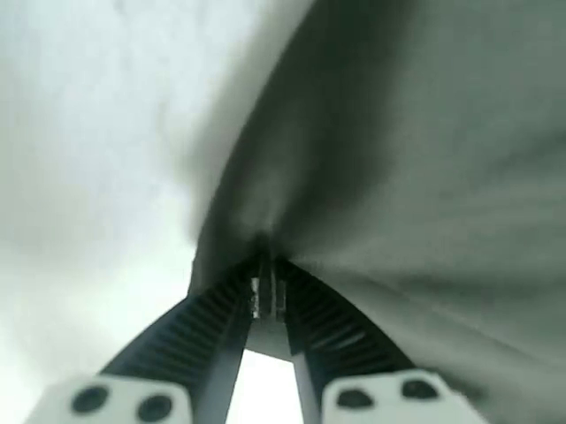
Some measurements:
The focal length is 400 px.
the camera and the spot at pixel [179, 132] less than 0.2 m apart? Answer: yes
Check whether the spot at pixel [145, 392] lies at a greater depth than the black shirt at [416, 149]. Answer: no
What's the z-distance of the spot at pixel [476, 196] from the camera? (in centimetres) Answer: Somewhere near 12.4 cm.
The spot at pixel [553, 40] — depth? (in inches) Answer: The camera is 4.1 in from the spot at pixel [553, 40].
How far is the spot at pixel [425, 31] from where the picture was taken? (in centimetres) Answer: 10.5 cm or so.
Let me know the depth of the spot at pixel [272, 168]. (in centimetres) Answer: About 12.4 cm from the camera.
